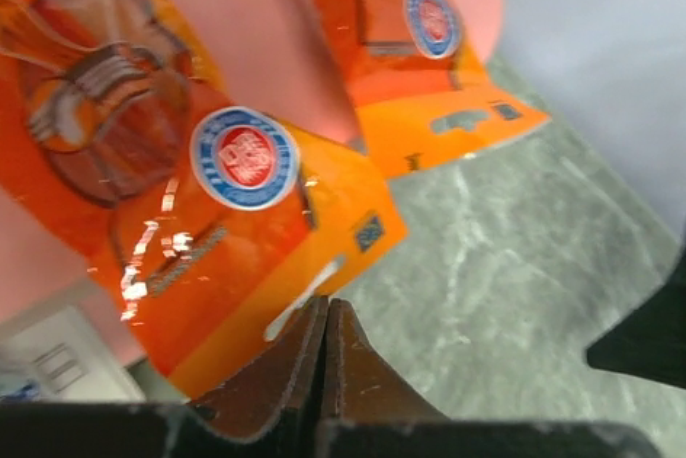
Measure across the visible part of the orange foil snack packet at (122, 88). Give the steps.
Real size ≈ 5.8 cm
Endpoints: (11, 193), (187, 28)
Size in the image = √((187 - 11)² + (193 - 28)²) = 241 px
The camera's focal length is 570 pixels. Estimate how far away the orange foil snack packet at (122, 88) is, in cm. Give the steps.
Distance = focal length × real size / size in the image = 570 × 5.8 / 241 = 13.7 cm
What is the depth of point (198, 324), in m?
0.12
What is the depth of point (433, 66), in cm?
18.2
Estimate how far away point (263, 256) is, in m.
0.13
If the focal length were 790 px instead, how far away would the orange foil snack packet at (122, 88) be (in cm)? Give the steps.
Distance = focal length × real size / size in the image = 790 × 5.8 / 241 = 19.0 cm
